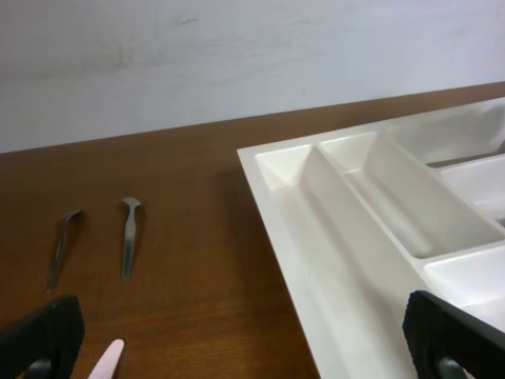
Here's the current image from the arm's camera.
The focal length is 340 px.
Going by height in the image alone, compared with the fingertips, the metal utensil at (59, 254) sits higher.
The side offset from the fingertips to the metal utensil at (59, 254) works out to 8.0 in left.
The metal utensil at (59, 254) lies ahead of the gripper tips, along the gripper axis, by 9.1 in.
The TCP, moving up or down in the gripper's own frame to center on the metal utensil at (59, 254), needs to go 6.0 in down.
